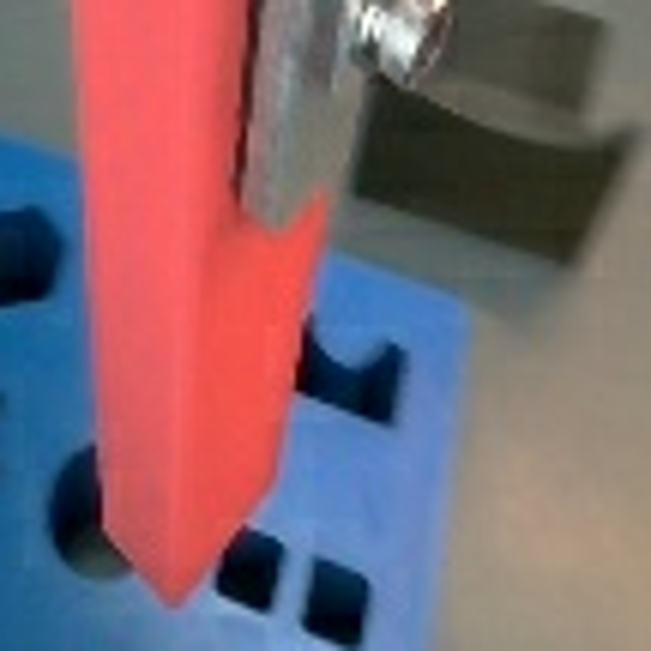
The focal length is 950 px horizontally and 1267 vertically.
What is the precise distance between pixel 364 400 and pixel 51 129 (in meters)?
0.200

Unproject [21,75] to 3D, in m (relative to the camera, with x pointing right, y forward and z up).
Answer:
(-0.166, 0.497, 0.103)

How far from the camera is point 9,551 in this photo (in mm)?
331

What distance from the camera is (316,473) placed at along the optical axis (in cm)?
36.9

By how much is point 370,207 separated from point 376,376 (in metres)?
0.106

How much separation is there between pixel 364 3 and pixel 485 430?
1.134 feet

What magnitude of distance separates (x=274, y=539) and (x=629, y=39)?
1.161ft

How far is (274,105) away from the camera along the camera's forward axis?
0.423 ft

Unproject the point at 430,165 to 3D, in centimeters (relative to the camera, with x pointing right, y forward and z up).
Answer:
(5.0, 47.6, 5.9)

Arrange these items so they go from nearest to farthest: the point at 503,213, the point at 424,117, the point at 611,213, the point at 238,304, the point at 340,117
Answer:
the point at 340,117 < the point at 238,304 < the point at 424,117 < the point at 503,213 < the point at 611,213

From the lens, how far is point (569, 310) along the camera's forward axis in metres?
0.489

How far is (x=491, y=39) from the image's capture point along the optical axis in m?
0.531

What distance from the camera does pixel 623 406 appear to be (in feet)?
1.543

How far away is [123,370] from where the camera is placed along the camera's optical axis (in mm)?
182

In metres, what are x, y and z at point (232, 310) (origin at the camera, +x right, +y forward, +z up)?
(-0.017, 0.167, 0.002)

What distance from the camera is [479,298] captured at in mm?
484

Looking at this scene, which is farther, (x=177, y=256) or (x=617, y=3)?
(x=617, y=3)

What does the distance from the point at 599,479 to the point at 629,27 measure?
23.7 cm

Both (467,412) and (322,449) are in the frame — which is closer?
(322,449)

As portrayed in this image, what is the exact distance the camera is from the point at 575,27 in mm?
528

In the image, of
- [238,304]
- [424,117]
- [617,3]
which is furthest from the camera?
[617,3]

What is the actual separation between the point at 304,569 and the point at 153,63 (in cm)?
24.3

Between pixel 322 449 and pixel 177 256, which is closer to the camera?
pixel 177 256
